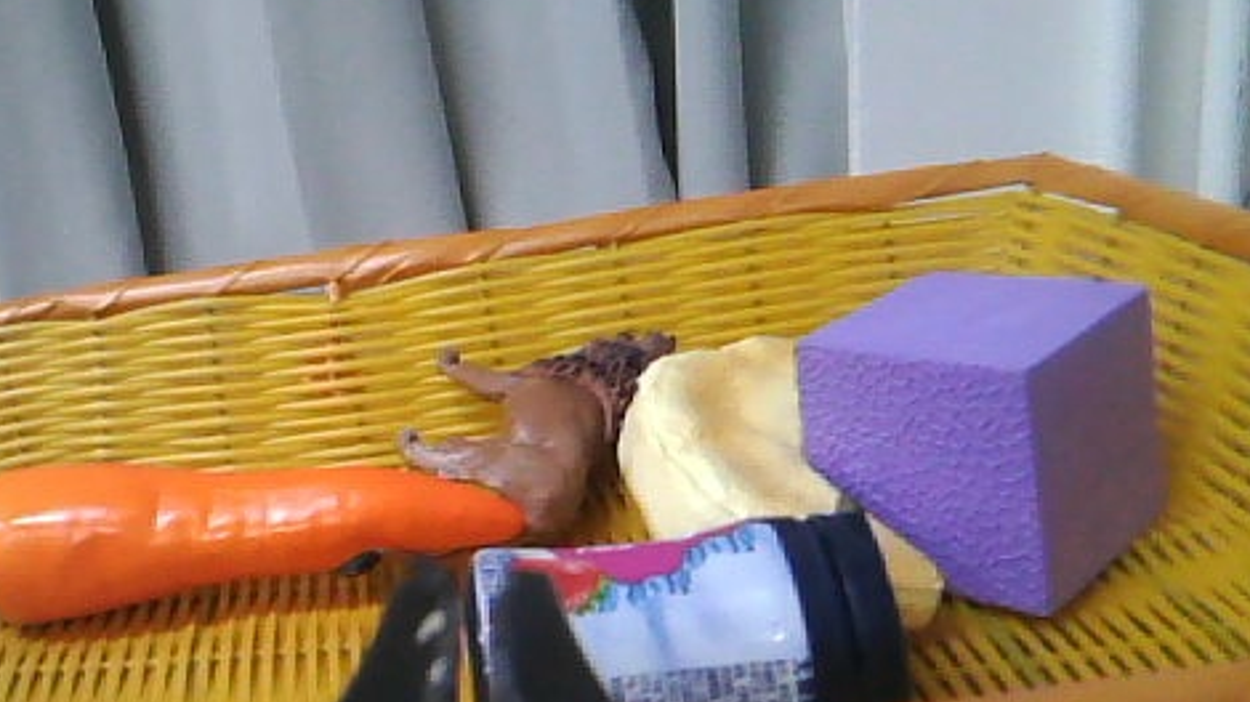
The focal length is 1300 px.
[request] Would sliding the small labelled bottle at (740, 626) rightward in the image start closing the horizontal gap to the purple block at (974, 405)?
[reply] yes
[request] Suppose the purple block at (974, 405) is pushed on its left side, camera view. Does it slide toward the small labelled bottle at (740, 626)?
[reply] no
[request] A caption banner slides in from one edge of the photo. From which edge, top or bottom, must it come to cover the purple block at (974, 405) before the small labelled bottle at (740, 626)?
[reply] top
